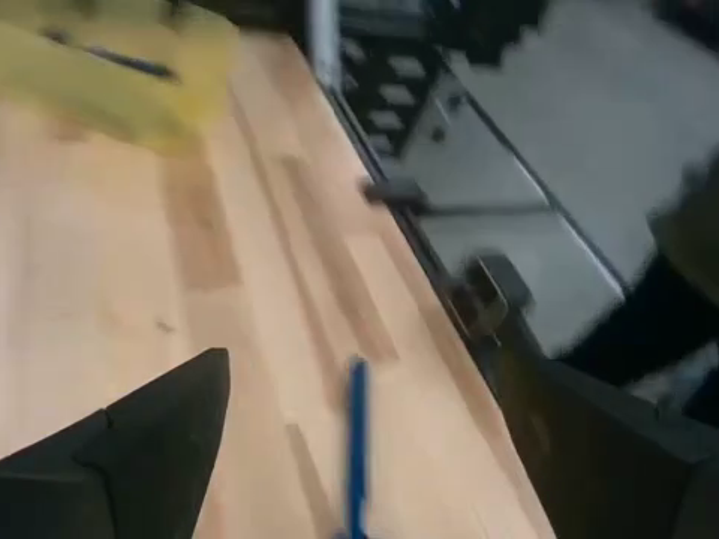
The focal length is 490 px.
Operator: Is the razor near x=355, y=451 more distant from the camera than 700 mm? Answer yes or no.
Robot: No.
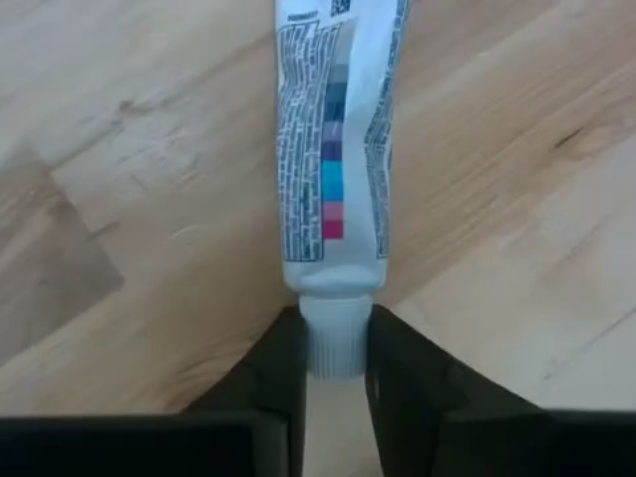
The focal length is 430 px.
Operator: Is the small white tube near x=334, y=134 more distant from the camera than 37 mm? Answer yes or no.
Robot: Yes.
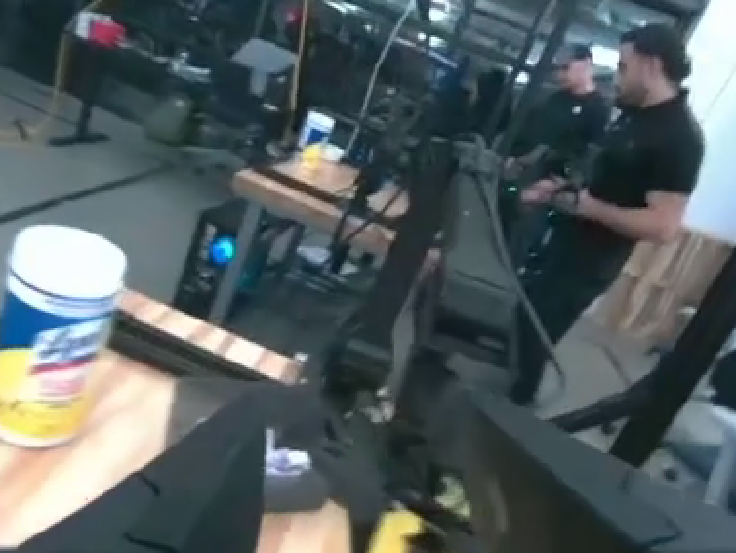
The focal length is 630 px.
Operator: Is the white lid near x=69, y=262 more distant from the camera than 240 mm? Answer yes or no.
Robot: Yes.
